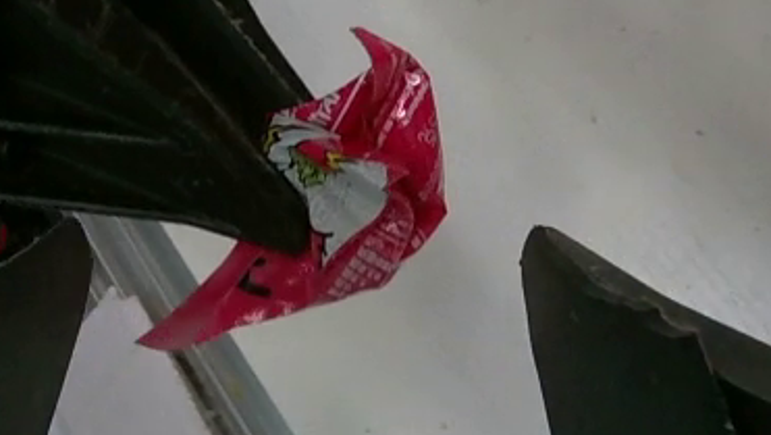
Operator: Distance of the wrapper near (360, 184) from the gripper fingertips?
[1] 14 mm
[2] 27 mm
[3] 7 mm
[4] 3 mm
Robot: 2
